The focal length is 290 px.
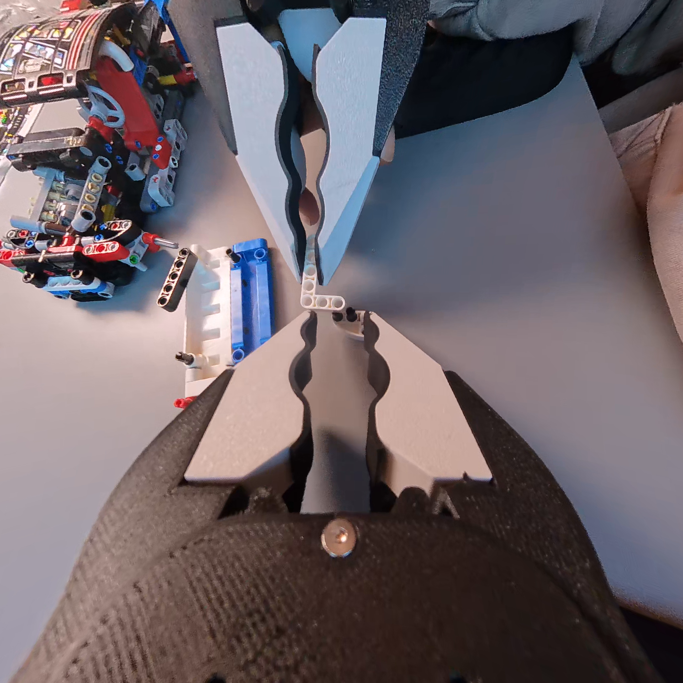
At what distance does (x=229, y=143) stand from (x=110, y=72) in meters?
0.140

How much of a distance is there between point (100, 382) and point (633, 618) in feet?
0.913

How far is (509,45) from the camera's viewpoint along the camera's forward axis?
0.624 ft

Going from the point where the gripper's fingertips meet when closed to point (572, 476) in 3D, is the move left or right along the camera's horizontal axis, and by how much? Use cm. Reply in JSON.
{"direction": "right", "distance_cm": 10.7}

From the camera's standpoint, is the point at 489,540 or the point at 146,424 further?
the point at 146,424

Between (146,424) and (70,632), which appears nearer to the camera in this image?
(70,632)

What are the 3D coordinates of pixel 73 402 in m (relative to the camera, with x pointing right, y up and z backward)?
(-0.162, -0.037, -0.173)

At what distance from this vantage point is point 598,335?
150mm

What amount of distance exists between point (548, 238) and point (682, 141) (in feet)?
0.261

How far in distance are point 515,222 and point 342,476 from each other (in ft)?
0.586

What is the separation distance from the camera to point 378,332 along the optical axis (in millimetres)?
116

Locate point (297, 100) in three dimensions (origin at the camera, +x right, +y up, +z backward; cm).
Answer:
(-1.9, 10.4, -12.4)

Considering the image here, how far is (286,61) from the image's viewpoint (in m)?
0.111

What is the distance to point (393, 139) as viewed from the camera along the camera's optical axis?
0.458ft

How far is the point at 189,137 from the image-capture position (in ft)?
0.763

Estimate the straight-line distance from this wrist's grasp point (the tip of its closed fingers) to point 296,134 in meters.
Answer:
0.097

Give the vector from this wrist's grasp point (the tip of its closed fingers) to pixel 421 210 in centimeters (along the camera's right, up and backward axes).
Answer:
(5.2, 7.1, -3.4)

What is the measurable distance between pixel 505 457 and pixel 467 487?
0.014 metres

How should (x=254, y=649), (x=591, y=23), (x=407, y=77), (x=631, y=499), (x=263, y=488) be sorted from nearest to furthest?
1. (x=254, y=649)
2. (x=263, y=488)
3. (x=407, y=77)
4. (x=631, y=499)
5. (x=591, y=23)

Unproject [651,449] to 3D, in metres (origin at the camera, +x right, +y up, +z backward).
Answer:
(0.143, -0.050, -0.132)

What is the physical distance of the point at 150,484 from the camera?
2.43 inches

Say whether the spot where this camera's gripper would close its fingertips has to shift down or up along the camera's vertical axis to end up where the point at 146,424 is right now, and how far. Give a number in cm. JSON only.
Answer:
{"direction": "down", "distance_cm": 6.2}

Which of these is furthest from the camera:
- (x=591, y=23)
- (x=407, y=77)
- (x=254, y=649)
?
(x=591, y=23)

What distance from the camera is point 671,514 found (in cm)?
12.4

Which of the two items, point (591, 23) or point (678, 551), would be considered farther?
point (591, 23)

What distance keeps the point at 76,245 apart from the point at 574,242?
297mm

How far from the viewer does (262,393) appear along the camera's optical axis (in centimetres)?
8.6
